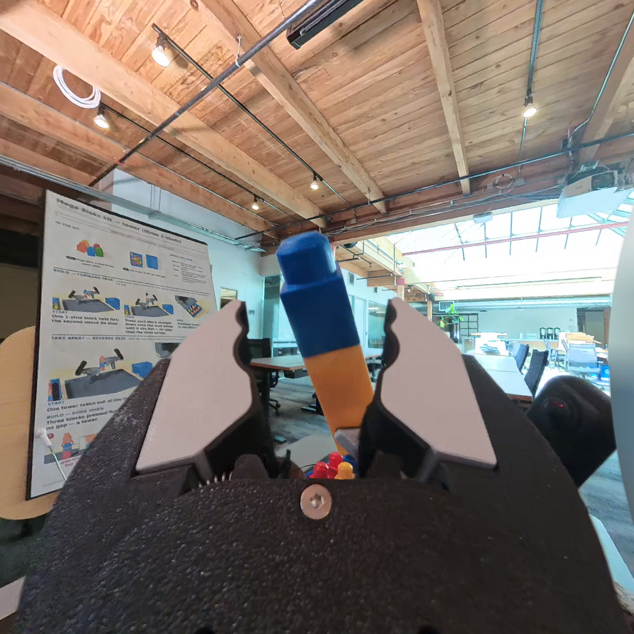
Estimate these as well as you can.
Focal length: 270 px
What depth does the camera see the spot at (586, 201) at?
3014mm

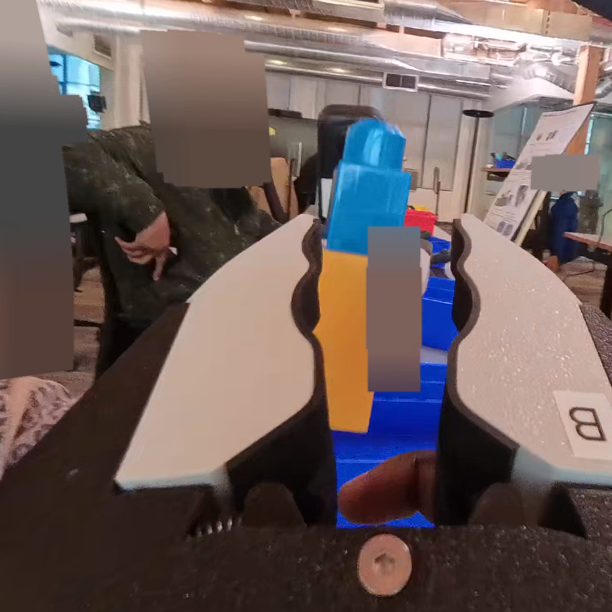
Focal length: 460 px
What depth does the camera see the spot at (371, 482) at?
135mm

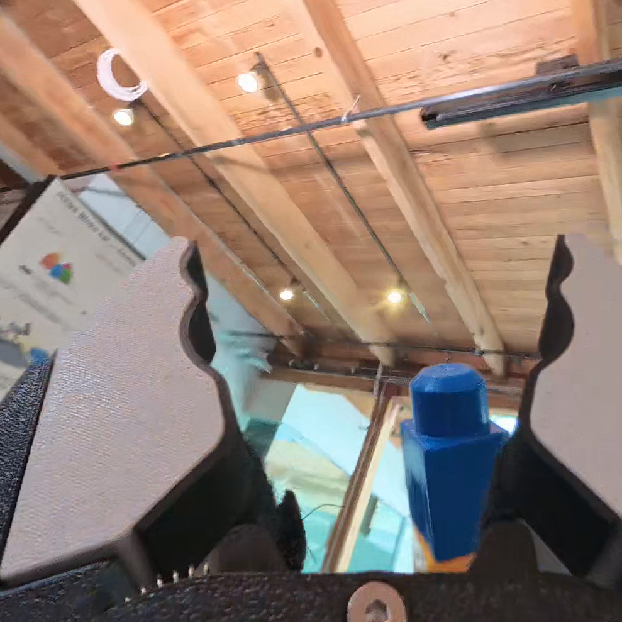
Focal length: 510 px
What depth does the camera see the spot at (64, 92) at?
3989mm

